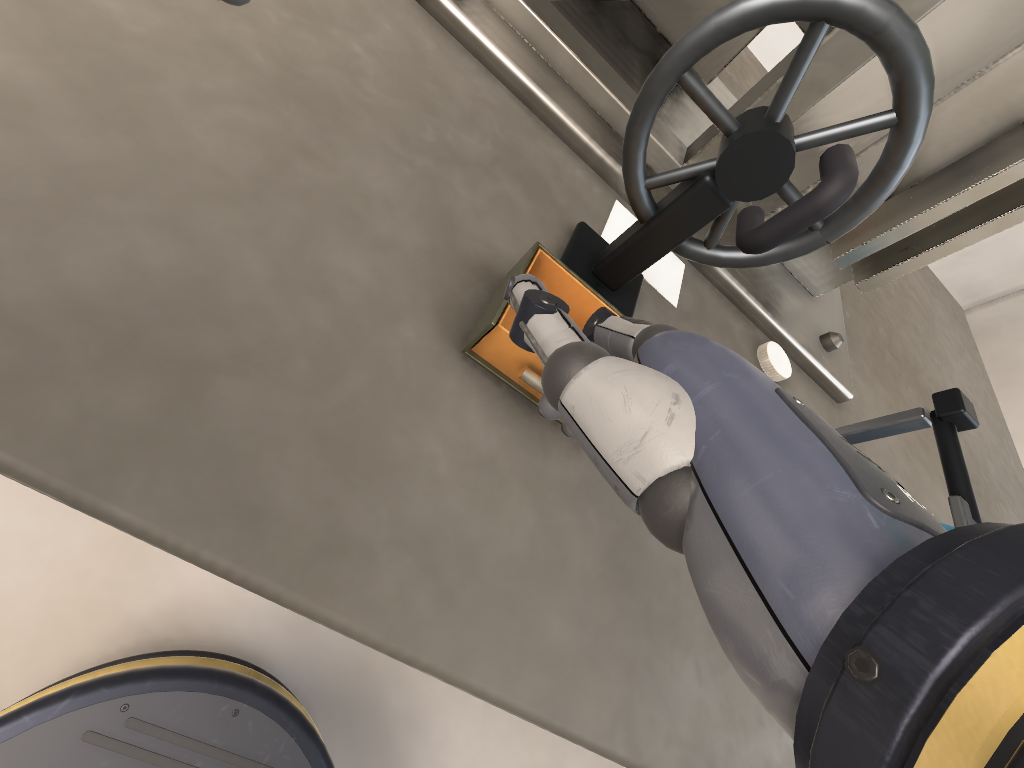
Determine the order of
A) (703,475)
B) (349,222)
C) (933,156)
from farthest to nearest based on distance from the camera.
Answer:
(933,156) → (349,222) → (703,475)

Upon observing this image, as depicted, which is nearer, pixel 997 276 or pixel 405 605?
pixel 405 605

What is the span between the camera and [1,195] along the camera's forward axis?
227mm

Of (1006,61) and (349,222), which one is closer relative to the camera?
(349,222)

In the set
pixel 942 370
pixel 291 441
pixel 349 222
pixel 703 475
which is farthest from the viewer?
pixel 942 370

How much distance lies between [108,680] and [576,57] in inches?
36.68

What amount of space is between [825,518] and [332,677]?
1.030 m

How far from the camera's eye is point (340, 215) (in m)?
0.332

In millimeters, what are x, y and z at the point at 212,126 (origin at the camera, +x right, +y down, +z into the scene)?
(-207, -178, 303)

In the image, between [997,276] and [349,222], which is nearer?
[349,222]

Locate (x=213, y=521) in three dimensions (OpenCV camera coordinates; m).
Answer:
(-0.153, 0.071, 0.225)

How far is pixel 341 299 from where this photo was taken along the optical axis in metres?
0.307

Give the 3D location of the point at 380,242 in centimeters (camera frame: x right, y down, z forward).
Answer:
(-10.3, -11.1, 34.2)

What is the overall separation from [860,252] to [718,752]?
24.12 inches

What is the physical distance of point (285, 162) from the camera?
1.059 ft

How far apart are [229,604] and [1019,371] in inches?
157.84

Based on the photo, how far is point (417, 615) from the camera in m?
0.260

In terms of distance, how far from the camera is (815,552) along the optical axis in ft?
0.216

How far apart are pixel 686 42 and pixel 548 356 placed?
290mm

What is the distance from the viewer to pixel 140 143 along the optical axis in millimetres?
273

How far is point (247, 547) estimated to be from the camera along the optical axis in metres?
0.228

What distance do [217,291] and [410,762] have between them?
100.2cm

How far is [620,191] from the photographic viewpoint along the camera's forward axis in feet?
1.843
